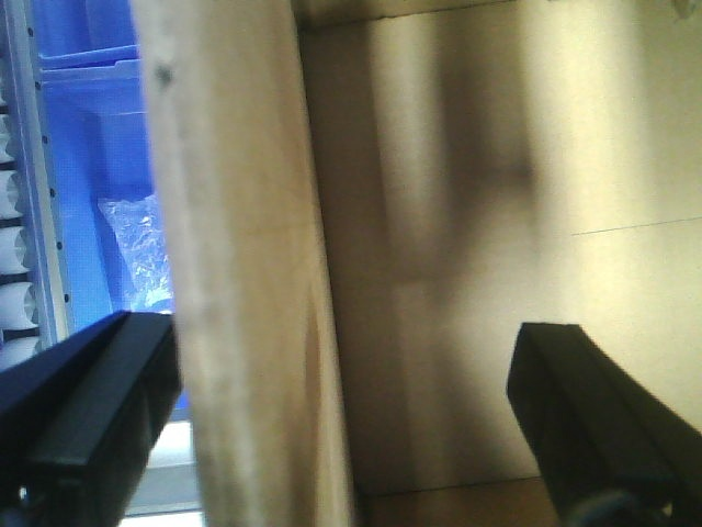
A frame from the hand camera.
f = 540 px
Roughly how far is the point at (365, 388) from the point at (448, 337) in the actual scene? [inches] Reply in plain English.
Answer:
Straight-line distance, the point at (365, 388) to the point at (448, 337): 2.0 inches.
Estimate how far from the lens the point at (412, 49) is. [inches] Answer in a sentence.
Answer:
Relative to the camera, the point at (412, 49) sits at a depth of 11.0 inches.
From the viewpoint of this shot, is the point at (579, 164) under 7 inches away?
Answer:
no
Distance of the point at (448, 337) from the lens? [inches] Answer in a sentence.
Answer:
From the viewpoint of this photo, the point at (448, 337) is 11.2 inches away.
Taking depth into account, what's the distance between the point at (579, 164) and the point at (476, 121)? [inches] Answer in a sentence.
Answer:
The segment joining the point at (579, 164) and the point at (476, 121) has a length of 2.2 inches.
